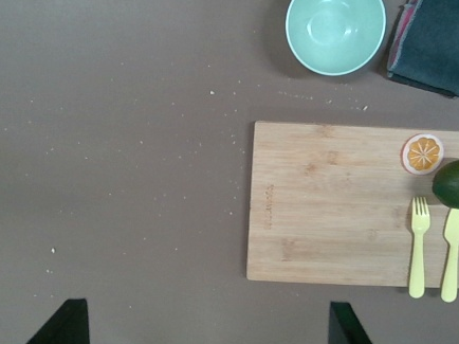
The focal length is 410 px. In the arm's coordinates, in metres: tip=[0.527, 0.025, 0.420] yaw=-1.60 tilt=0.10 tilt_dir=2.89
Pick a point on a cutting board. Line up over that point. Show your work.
Cutting board: pixel (334, 189)
Where the gripper would land: (235, 142)
Offset right in the image ≈ 0.139 m
Offset up in the image ≈ -0.067 m
Image right, in the arm's axes = (cos(yaw), sin(yaw)) = (cos(-1.60), sin(-1.60)) = (-0.029, -1.000)
Image up, in the arm's axes = (-sin(yaw), cos(yaw)) = (1.000, -0.029)
Move = offset right × image right + offset up × image up = 0.139 × (-0.029, -1.000) + (-0.067) × (1.000, -0.029) = (-0.071, -0.137) m
Goal = tip + move = (0.527, 0.025) + (-0.071, -0.137) = (0.456, -0.112) m
Distance to move = √((-0.071)² + (-0.137)²) = 0.154 m
Already lined up (within 0.02 m)? 0.154 ≥ 0.02, so no
